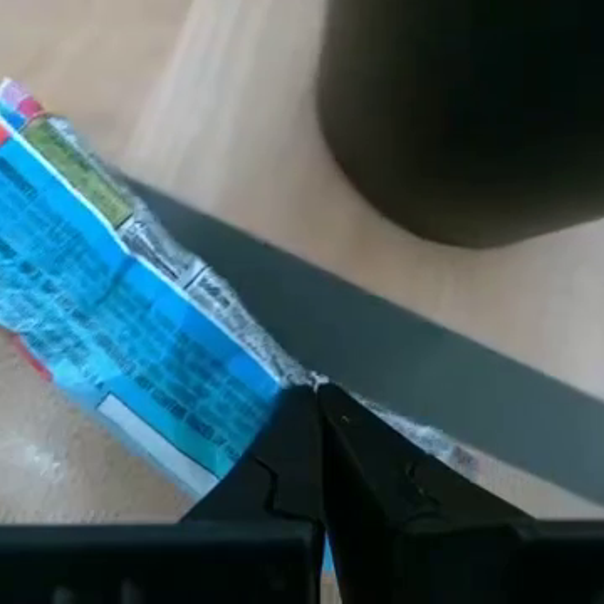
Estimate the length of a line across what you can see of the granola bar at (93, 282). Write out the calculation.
Real span ≈ 3.8 cm
Opposite edges: (23, 353), (156, 220)
Span in pixels = √((156 - 23)² + (353 - 220)²) = 188 px
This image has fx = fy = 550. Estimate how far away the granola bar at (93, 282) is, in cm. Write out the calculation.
Depth = focal length · real span / span in pixels = 550 · 3.8 / 188 = 11.1 cm
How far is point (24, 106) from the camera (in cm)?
11.3
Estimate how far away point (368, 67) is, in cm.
11.6
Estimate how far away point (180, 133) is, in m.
0.14
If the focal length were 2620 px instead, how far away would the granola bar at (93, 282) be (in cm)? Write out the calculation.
Depth = focal length · real span / span in pixels = 2620 · 3.8 / 188 = 53.0 cm
